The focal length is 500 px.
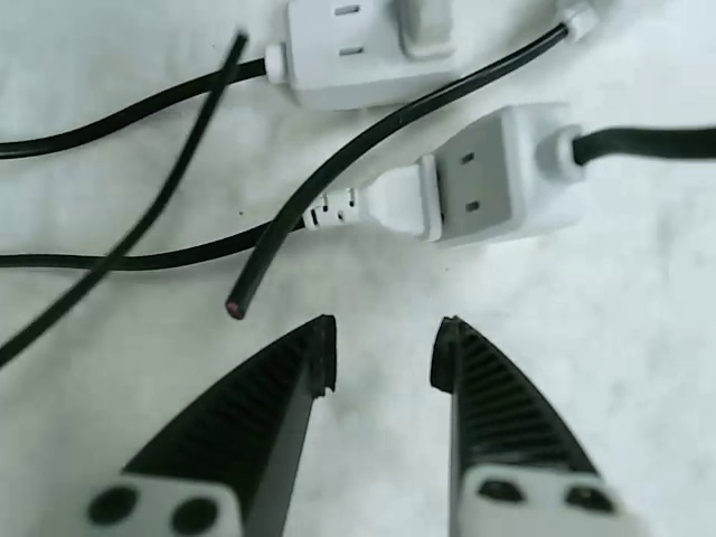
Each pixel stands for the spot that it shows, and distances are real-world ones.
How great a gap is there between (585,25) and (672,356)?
10.2 cm

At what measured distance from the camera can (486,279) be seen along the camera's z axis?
159 millimetres

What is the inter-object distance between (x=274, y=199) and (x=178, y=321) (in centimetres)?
5.2

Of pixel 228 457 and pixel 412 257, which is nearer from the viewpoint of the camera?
pixel 228 457

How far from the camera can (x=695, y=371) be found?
15.4 cm

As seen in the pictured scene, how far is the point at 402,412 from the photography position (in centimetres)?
16.2

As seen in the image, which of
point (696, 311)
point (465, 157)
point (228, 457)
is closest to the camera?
point (228, 457)

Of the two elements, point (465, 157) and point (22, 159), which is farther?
point (22, 159)

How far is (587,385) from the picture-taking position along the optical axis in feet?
0.513

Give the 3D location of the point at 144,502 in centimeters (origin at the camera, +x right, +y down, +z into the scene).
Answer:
(-3.2, 3.4, 7.3)

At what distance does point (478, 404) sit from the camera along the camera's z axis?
0.100 m

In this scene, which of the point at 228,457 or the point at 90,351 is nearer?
the point at 228,457

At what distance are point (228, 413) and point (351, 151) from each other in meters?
0.078

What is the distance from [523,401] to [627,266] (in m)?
0.077

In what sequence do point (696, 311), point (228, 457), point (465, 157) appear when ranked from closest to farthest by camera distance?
point (228, 457), point (465, 157), point (696, 311)

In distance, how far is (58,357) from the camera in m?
0.173

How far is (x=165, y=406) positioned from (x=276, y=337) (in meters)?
0.045

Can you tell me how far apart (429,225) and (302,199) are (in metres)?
0.037

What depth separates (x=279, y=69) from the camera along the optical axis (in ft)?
0.509

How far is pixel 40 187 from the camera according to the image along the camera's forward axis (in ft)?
0.567

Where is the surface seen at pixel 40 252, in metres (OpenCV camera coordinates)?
(-0.112, -0.006, 0.173)

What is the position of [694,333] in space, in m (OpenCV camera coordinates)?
(0.099, 0.020, 0.153)

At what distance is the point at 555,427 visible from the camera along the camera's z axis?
0.305 feet
